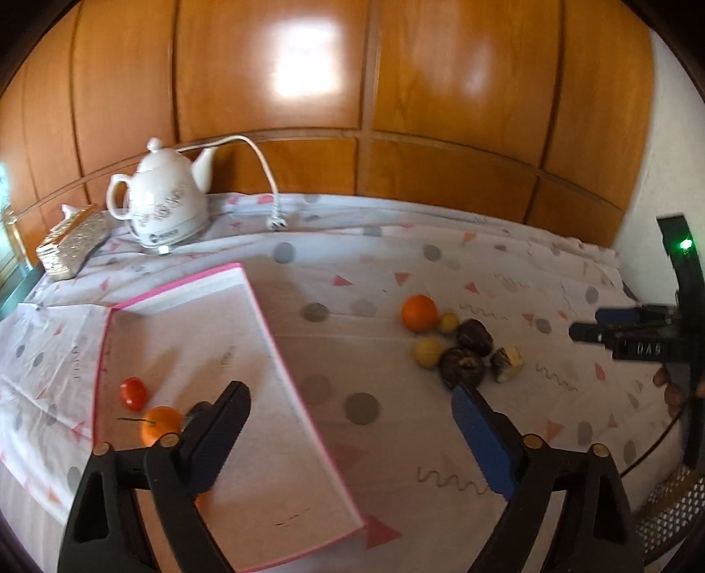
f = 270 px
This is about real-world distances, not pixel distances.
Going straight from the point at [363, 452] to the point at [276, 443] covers 7 centimeters.
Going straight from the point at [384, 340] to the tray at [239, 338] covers 15 centimeters.
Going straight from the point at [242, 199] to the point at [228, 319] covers 31 centimeters.
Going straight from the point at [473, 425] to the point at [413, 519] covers 12 centimeters.
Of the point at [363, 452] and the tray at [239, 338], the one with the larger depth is the tray at [239, 338].
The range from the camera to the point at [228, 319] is 27 centimeters.
